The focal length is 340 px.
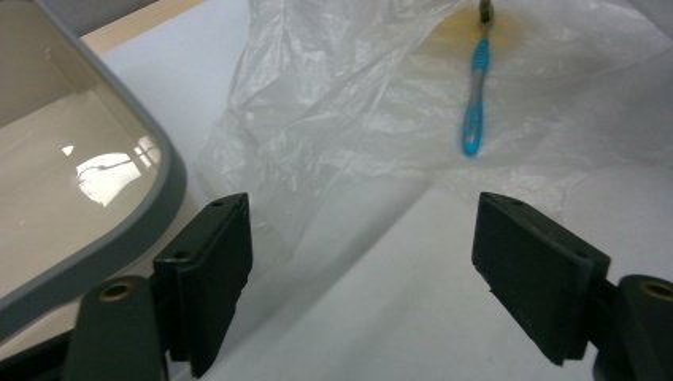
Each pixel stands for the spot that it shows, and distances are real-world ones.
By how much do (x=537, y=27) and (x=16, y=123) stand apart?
1.492ft

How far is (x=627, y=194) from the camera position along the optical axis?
0.683ft

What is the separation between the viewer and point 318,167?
23.6 centimetres

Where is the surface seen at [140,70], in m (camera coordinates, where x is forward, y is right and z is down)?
(0.314, -0.179, -0.110)

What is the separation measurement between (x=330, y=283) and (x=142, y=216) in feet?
0.345

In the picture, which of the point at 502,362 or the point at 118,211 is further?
the point at 118,211

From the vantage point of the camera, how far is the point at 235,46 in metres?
0.325

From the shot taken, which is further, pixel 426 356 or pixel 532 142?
pixel 532 142

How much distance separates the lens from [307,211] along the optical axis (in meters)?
0.216

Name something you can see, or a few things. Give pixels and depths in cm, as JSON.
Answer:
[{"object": "toothbrush", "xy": [475, 102], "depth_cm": 25.8}]

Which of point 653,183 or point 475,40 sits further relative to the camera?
point 475,40

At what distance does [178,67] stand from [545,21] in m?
0.339

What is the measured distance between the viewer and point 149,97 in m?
0.291

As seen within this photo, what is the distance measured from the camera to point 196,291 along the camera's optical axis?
0.067m

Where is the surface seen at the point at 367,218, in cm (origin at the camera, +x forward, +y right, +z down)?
(21.1, 2.0, 1.7)

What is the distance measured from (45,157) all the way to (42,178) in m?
0.021

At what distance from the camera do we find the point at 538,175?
22.0 centimetres

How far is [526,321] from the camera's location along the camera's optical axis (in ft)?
0.256
